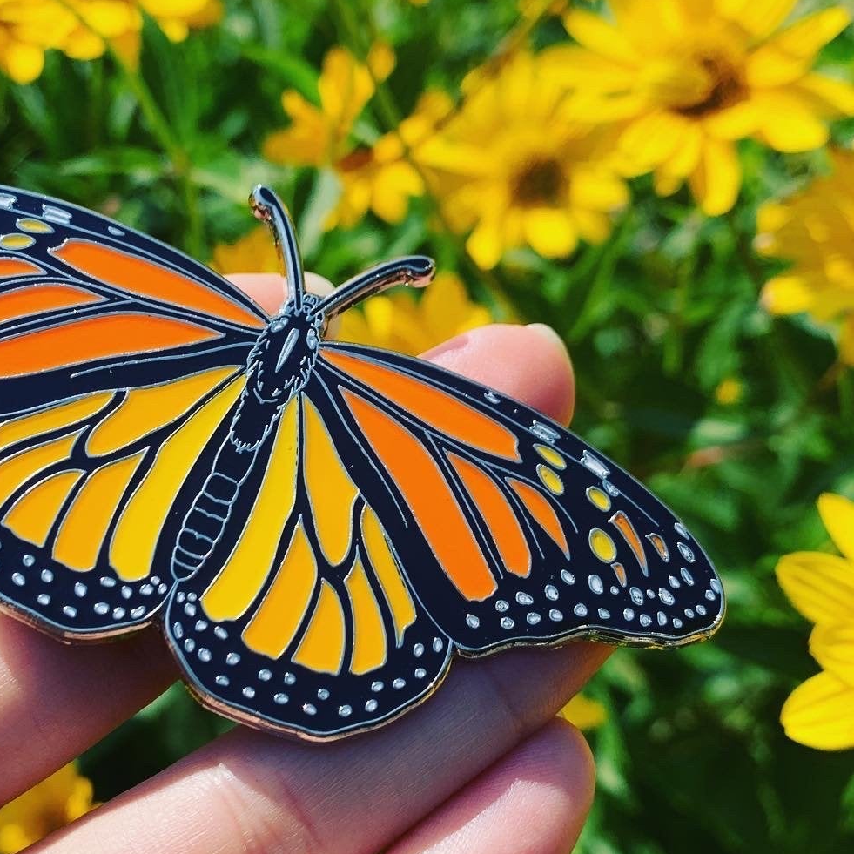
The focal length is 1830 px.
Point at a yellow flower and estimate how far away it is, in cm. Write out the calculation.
Pixel: (707, 72)
Edge pixels: (579, 95), (847, 22)
Size in the image = sqrt((847 - 579)^2 + (95 - 22)^2) = 278 px
Real size ≈ 5.8 cm
Distance from the camera = focal length * real size / size in the image = 1830 * 5.8 / 278 = 38.2 cm
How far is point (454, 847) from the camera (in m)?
0.341
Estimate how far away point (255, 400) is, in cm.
33.9
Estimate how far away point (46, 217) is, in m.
0.351
